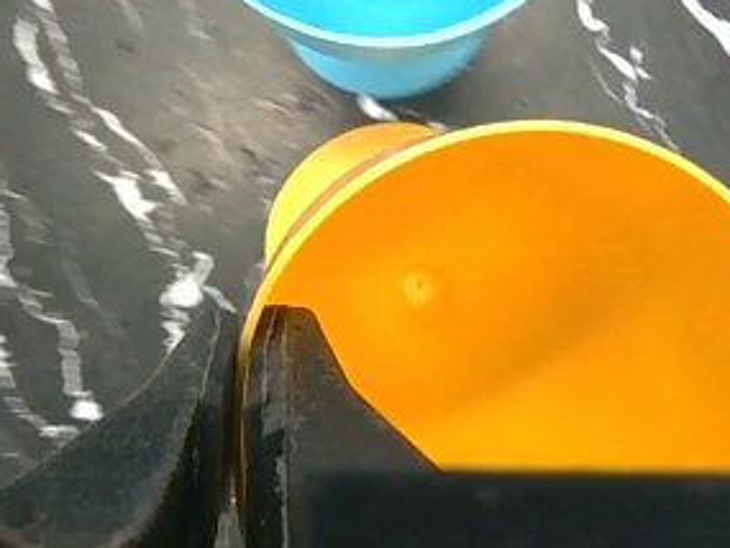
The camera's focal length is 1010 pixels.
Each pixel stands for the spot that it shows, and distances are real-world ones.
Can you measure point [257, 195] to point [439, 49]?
167 millimeters
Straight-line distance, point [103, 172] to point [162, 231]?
30 millimeters
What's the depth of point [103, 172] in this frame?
352 millimeters
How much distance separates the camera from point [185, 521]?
80 millimeters
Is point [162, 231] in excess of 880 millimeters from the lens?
no
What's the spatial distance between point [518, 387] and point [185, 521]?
130 millimeters
